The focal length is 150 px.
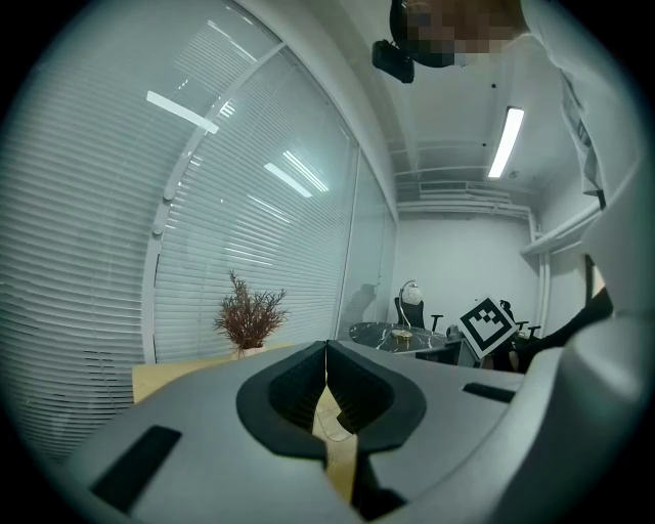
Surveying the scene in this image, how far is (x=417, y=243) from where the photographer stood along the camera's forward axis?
281.2 centimetres

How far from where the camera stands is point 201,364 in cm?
34.5

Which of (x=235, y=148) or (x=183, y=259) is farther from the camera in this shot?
(x=235, y=148)

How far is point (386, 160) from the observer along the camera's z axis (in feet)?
6.900

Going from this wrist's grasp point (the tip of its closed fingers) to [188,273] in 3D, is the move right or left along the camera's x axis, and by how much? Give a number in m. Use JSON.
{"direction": "left", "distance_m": 0.424}

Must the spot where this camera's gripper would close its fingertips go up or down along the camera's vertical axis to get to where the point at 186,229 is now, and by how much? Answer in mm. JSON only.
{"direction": "up", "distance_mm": 153}

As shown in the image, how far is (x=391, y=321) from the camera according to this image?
2.751 m

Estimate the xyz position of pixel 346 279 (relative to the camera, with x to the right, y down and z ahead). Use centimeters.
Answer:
(16.1, 13.5, 120.8)

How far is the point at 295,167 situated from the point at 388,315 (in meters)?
2.943

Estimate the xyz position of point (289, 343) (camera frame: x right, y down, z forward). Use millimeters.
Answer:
(-191, 419, 737)

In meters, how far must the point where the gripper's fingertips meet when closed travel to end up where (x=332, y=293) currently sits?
0.978

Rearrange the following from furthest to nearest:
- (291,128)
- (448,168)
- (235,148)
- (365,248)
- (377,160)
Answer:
(448,168), (377,160), (365,248), (291,128), (235,148)

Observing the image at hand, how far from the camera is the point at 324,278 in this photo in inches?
38.90

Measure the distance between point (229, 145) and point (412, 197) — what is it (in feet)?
10.392

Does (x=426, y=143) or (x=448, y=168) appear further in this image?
(x=448, y=168)

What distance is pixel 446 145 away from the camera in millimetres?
1705

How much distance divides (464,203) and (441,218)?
59.2cm

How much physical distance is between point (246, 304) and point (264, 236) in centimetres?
30.7

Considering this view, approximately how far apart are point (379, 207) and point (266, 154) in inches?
65.39

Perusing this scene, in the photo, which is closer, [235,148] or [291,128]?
[235,148]

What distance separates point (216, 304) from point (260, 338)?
0.203 metres

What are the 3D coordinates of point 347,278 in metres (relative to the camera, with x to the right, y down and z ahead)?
(0.171, 0.128, 1.215)

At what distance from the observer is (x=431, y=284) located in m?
2.546

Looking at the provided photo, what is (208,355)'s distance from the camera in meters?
0.414

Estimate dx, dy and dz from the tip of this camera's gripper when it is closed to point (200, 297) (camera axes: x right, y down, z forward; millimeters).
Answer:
(-410, 57, 298)

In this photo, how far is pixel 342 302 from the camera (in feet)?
3.857

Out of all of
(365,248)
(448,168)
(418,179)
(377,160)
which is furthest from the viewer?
(418,179)
